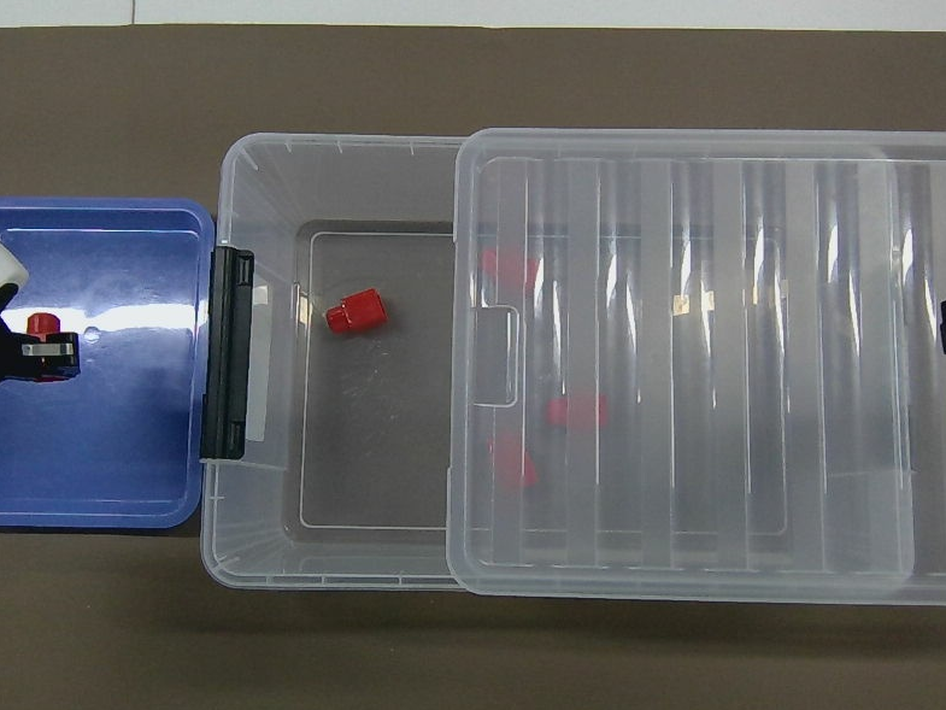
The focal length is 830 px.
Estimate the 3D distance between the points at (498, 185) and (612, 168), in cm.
10.0
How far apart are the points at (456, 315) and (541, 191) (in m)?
0.127
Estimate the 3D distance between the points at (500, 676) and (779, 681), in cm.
27.6
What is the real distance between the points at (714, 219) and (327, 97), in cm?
44.5
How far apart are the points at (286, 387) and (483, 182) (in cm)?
30.7
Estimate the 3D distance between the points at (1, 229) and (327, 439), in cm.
40.7
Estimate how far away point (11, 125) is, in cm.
88.7
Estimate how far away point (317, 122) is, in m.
0.888
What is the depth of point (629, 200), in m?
0.690
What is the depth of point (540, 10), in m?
0.906
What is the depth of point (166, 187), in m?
0.881
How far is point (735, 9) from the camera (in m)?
0.907
